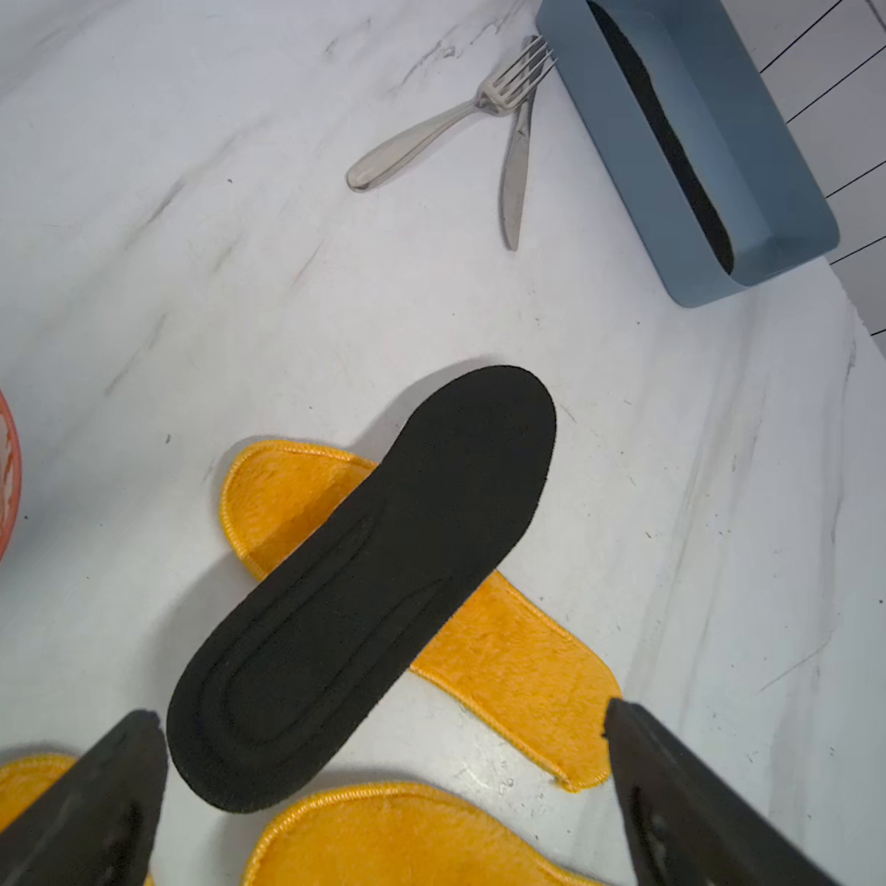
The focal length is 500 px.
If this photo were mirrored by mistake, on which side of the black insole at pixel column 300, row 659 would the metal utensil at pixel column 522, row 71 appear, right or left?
left
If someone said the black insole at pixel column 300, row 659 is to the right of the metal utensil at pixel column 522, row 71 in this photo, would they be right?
no
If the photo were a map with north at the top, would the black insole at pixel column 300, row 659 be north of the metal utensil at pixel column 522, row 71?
no
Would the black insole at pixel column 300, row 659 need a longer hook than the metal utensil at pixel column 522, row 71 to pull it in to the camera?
no
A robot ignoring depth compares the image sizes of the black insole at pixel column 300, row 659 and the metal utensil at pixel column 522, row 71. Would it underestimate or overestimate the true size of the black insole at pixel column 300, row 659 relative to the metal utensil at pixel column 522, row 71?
overestimate
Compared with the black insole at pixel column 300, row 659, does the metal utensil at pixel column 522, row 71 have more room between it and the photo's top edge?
no
